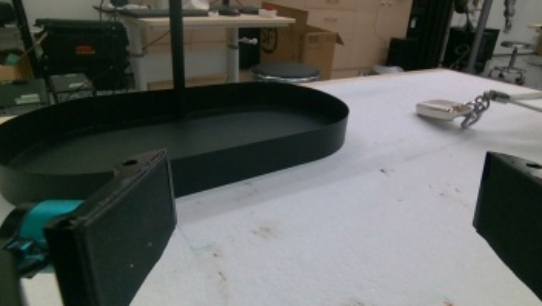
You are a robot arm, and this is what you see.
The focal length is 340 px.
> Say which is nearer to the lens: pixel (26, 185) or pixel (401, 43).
pixel (26, 185)
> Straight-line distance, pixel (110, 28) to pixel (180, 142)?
2.382 m
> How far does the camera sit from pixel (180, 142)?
0.315 m
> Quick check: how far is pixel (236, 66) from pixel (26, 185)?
1.940 m
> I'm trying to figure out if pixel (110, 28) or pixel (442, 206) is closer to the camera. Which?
pixel (442, 206)
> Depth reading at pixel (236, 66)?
2.067 m
